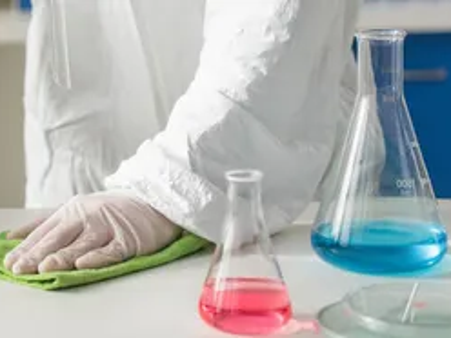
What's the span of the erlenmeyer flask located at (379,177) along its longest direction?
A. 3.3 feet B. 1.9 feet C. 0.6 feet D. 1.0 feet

C.

